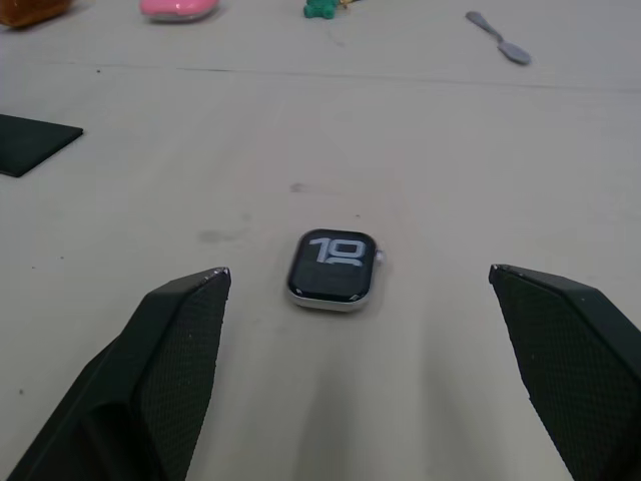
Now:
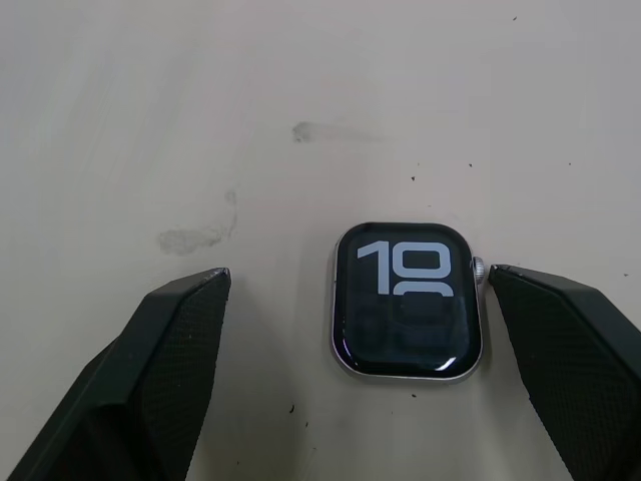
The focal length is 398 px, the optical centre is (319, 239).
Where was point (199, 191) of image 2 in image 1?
[228, 209]
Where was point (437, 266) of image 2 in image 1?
[354, 251]
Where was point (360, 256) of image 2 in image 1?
[310, 243]
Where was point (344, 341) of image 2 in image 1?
[293, 282]
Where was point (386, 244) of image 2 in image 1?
[327, 239]
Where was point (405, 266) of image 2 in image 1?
[336, 250]
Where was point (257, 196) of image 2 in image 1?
[261, 214]
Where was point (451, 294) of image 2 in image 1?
[359, 264]
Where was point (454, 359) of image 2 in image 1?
[356, 295]
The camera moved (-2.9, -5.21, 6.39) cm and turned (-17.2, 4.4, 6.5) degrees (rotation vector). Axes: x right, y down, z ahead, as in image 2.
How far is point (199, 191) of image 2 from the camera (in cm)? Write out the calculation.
In image 1: (228, 209)
Lens distortion: small
Corrected for the turn = (228, 209) rotated by (17.2, -4.4, -6.5) degrees = (177, 94)
Parallax in y = 94 − 191 = -97 px
Pixels from centre = 94 − 239 = -145 px
Depth = (focal length × move down − pixels from centre × move ahead) ÷ parallax = (398 × (-5.21) − (-145) × 6.39) ÷ (-97) = (-2073.58 − (-926.55)) ÷ (-97) = -1147.03 ÷ (-97) = 11.8 cm
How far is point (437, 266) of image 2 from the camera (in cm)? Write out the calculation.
In image 1: (354, 251)
Lens distortion: small
Corrected for the turn = (354, 251) rotated by (17.2, -4.4, -6.5) degrees = (318, 127)
Parallax in y = 127 − 266 = -139 px
Pixels from centre = 127 − 239 = -112 px
Depth = (focal length × move down − pixels from centre × move ahead) ÷ parallax = (398 × (-5.21) − (-112) × 6.39) ÷ (-139) = (-2073.58 − (-715.68)) ÷ (-139) = -1357.9 ÷ (-139) = 9.8 cm
